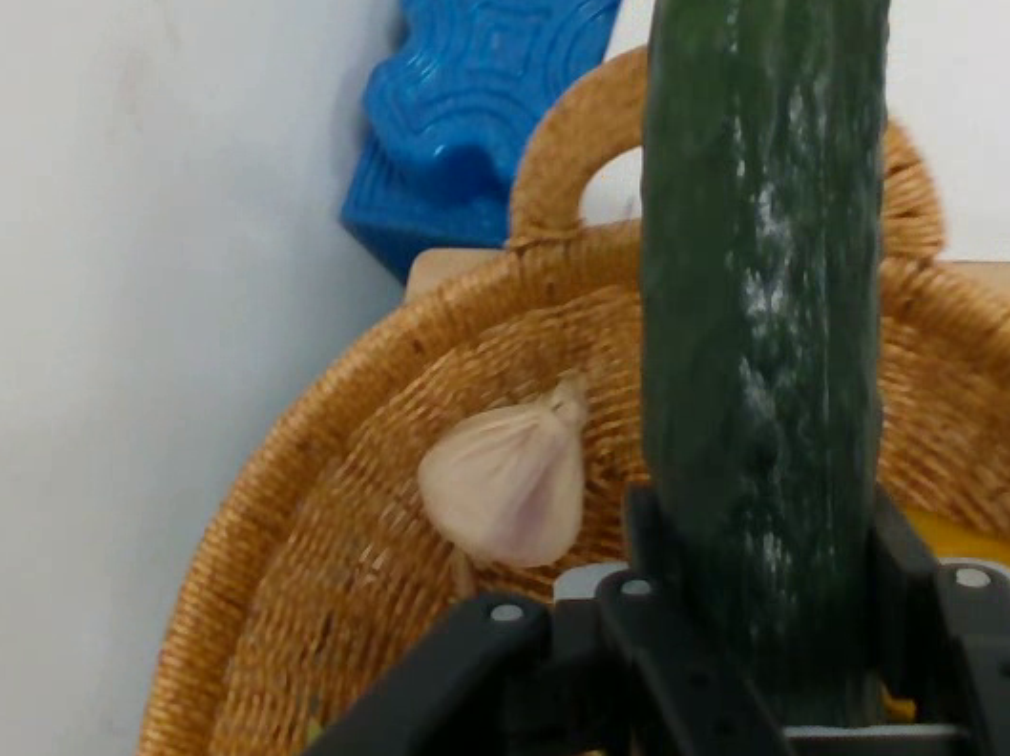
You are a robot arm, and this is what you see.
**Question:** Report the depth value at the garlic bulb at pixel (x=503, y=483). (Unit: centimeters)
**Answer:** Roughly 32.0 cm from the viewpoint.

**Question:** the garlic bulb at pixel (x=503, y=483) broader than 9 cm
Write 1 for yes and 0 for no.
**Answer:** 0

